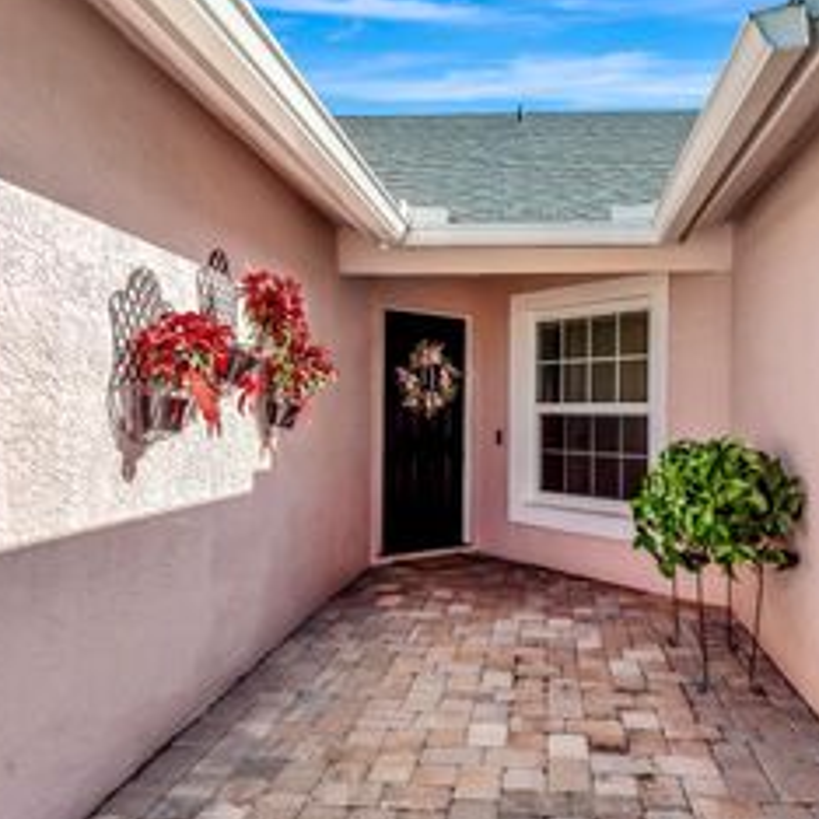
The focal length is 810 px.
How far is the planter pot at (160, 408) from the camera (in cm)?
322.9
